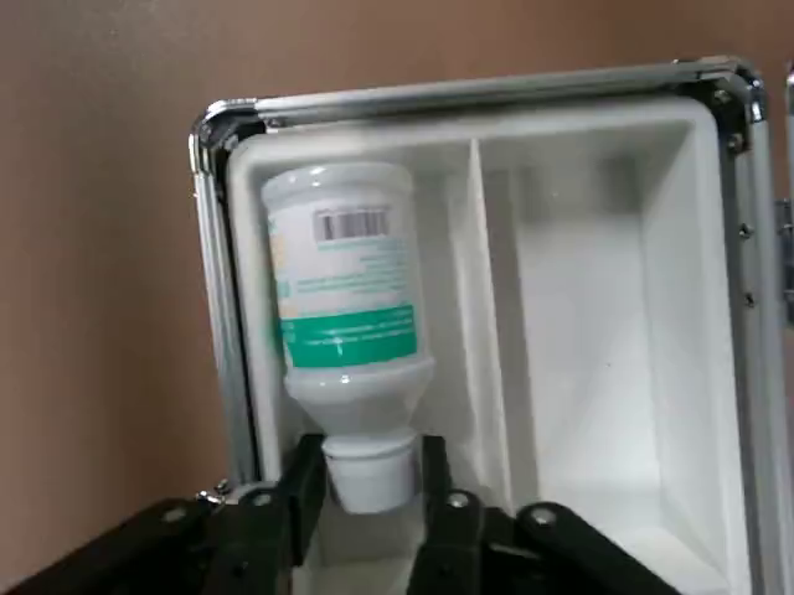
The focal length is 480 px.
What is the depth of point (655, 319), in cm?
17.1
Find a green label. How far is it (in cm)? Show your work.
Location: (376, 335)
Endpoints: (286, 345), (414, 331)
Span in pixels = √((414 - 286)² + (345 - 331)²) = 129 px
True span ≈ 3.6 cm
Depth = focal length × true span / span in pixels = 480 × 3.6 / 129 = 13.4 cm
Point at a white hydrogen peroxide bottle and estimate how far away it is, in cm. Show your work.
Location: (340, 217)
Endpoints: (334, 164), (375, 512)
Span in pixels = √((375 - 334)² + (512 - 164)²) = 350 px
True span ≈ 9.9 cm
Depth = focal length × true span / span in pixels = 480 × 9.9 / 350 = 13.6 cm
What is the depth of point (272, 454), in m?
0.137
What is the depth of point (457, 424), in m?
0.173
